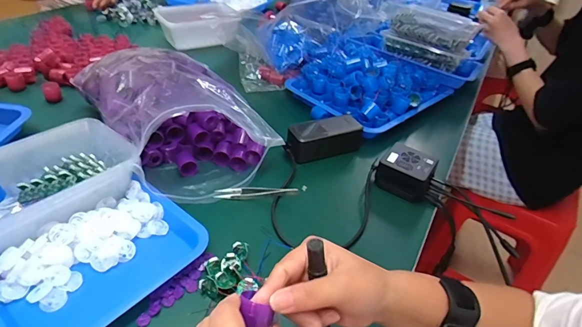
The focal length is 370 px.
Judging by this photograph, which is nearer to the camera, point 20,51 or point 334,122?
point 334,122

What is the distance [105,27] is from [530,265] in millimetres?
1419

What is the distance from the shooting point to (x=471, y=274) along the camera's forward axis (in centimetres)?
139.8

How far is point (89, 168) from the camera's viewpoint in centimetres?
52.5

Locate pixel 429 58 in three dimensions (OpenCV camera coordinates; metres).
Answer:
(0.339, -0.256, 0.904)

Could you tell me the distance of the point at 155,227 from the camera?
49.4 centimetres

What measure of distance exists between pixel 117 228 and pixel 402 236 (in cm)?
39.5

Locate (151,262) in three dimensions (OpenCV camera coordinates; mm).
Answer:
(-173, 123, 460)

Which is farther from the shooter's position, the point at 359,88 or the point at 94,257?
the point at 359,88

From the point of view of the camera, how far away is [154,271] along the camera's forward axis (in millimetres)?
448

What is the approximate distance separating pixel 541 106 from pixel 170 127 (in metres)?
0.907

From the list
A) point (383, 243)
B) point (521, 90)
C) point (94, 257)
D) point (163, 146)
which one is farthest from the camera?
point (521, 90)

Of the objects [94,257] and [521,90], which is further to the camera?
[521,90]

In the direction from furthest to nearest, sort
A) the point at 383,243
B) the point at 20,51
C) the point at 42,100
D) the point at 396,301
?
the point at 20,51 → the point at 42,100 → the point at 383,243 → the point at 396,301

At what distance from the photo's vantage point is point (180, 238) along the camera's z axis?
490mm

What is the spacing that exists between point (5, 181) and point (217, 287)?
1.104ft

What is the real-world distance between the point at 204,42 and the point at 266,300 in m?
0.880

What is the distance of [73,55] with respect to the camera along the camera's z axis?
33.27 inches

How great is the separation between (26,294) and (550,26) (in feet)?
4.696

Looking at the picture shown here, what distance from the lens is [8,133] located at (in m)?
0.641

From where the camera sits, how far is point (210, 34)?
0.981m

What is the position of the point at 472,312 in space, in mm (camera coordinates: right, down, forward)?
(169, 138, 343)

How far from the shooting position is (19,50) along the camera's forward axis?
856 millimetres
